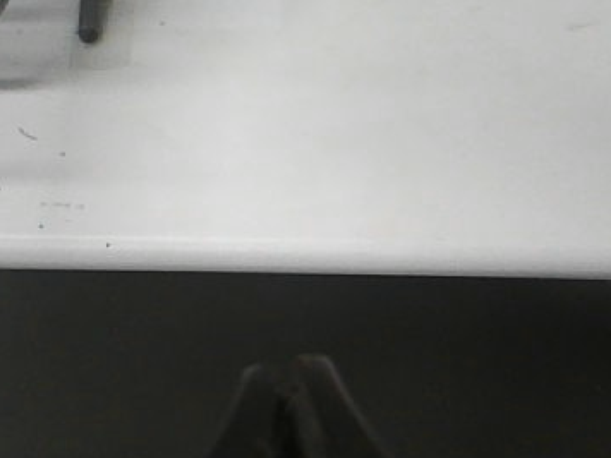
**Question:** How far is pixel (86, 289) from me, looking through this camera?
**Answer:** 1107 mm.

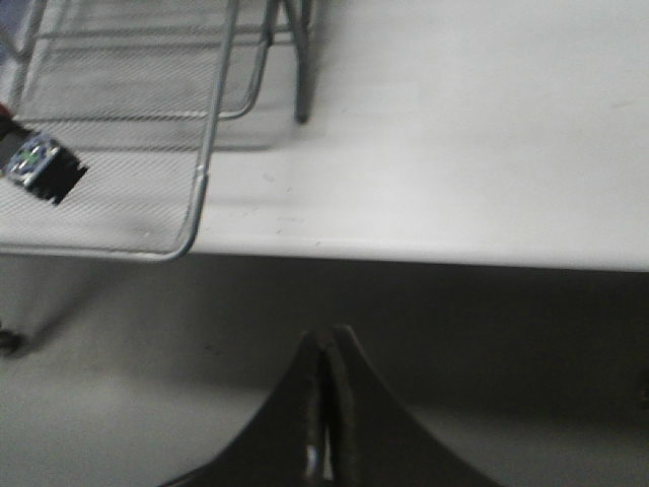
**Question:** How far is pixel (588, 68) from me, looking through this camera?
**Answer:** 387 mm.

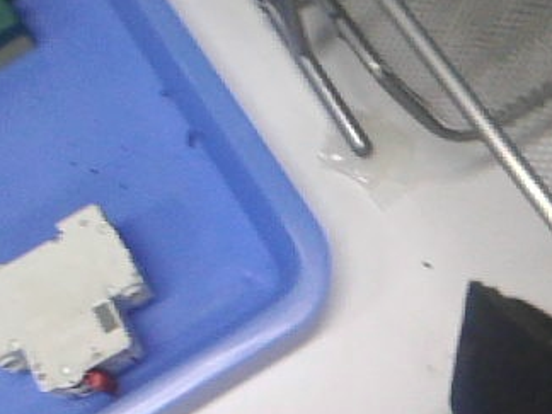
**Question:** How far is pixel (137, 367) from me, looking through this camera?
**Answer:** 391 mm.

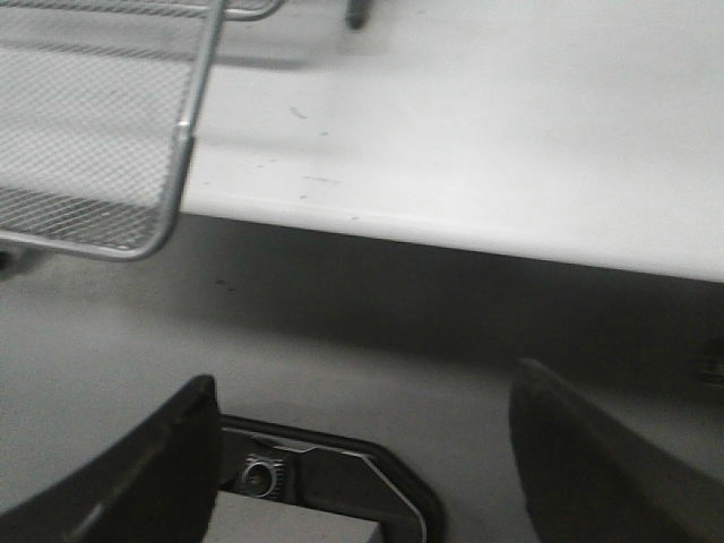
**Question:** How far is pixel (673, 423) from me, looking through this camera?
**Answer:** 911 mm.

